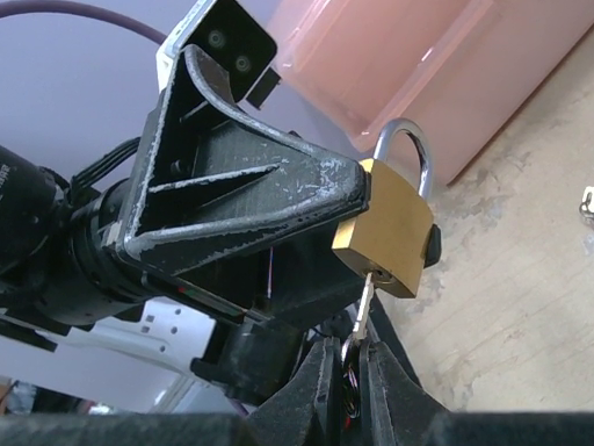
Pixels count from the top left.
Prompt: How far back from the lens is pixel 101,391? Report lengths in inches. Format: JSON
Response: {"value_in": 39.8}

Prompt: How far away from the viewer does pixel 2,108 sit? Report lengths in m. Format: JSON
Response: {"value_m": 0.619}

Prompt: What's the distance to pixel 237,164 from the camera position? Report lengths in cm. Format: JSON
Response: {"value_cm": 18.5}

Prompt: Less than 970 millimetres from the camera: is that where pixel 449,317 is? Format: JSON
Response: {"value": true}

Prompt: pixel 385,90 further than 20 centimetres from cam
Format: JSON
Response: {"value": true}

